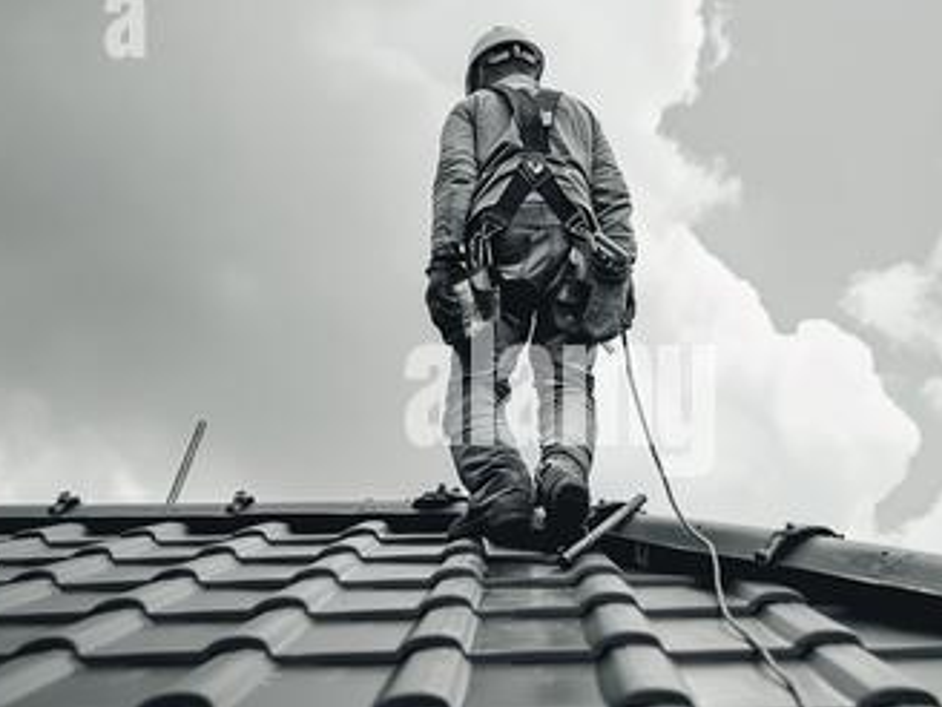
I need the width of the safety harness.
1.3 ft.
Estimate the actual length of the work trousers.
3.9 ft.
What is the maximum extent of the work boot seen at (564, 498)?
0.9 ft.
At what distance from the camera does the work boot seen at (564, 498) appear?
12.3 ft.
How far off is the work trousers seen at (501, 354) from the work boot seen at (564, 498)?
2.6 ft.
